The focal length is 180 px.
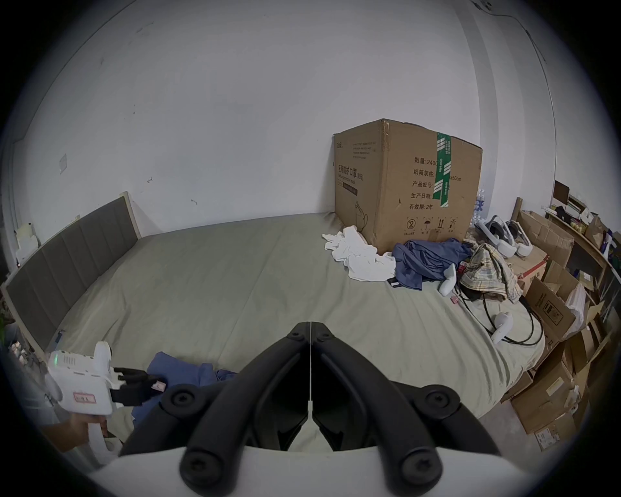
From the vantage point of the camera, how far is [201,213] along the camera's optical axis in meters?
1.082

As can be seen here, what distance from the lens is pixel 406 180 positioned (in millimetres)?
531

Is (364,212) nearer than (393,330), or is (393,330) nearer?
(393,330)

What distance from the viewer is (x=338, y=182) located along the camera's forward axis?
3.326 feet

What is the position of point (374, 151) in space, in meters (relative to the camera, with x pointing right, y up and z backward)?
(0.214, 0.326, -0.538)

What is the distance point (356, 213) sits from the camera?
31.36 inches

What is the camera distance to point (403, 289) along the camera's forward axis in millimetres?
511

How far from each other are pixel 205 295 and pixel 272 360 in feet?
1.827

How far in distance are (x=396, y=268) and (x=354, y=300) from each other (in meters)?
0.186

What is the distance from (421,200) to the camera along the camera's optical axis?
0.571 m

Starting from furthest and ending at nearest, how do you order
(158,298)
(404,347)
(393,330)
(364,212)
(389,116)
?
(389,116) → (364,212) → (158,298) → (393,330) → (404,347)

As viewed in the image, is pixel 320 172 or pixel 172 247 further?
pixel 320 172

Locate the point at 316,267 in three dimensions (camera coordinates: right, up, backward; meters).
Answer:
(0.021, -0.065, -0.638)

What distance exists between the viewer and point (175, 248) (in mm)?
814

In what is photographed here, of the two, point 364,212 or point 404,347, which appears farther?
point 364,212

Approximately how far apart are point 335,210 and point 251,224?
543 millimetres

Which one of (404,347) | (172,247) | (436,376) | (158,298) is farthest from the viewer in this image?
(172,247)

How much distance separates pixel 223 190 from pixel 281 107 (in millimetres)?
621

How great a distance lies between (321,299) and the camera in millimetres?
499

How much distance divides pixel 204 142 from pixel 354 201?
3.121ft

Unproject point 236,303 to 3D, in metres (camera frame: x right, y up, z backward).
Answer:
(-0.212, -0.157, -0.489)

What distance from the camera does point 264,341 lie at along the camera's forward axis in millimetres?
383

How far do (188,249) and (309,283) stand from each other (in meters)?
0.667
